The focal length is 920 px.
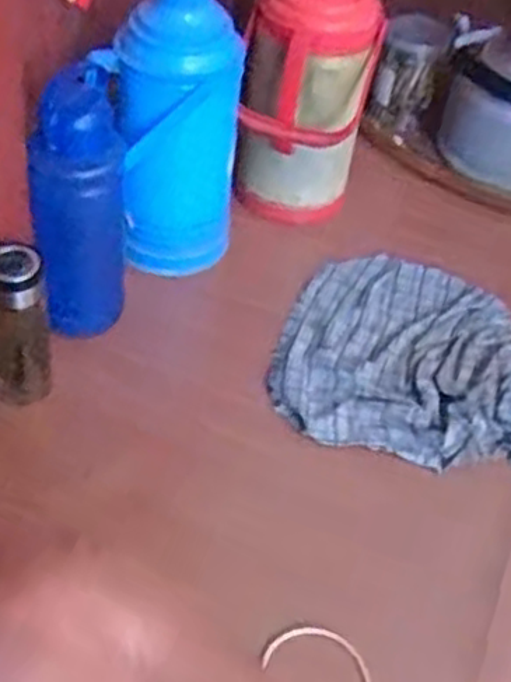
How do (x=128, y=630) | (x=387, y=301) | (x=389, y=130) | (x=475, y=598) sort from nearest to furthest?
(x=128, y=630) → (x=475, y=598) → (x=387, y=301) → (x=389, y=130)

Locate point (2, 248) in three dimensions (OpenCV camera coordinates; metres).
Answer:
(-0.245, -0.089, 0.875)

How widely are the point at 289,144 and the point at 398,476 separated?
0.430 meters

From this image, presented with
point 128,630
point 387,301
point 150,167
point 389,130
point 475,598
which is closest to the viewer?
point 128,630

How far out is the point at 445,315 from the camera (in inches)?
46.04

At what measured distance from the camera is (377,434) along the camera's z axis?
102.3 cm

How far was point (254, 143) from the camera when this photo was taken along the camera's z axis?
1.197 metres

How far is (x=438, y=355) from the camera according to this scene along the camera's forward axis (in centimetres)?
112.5

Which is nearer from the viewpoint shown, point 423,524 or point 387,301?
point 423,524

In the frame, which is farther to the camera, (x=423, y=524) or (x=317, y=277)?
(x=317, y=277)

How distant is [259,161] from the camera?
1216 mm

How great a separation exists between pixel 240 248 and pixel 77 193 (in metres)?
0.327

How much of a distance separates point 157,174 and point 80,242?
6.17 inches

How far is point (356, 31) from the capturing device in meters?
1.025

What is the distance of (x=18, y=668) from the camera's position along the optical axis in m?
0.161

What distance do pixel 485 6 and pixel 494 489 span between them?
1106mm

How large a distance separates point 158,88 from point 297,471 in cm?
43.3

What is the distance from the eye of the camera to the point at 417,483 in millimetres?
988

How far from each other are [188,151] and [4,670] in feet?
3.011

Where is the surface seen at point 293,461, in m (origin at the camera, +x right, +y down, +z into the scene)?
(0.041, 0.132, 1.011)

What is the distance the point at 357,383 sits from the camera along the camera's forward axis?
106.4 cm

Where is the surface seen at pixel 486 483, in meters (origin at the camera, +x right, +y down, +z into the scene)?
(0.246, 0.153, 0.998)

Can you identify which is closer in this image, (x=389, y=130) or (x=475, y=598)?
(x=475, y=598)
